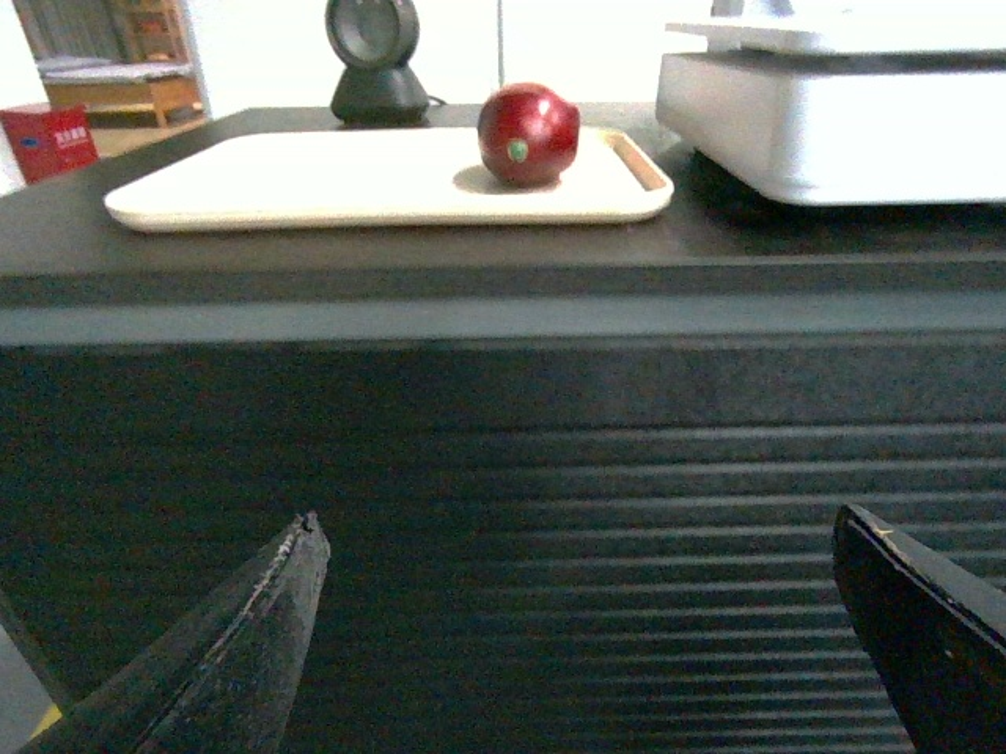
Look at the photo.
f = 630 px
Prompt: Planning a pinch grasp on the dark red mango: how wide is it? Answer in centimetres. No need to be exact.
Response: 6 cm.

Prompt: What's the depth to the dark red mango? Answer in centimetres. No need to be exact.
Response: 35 cm.

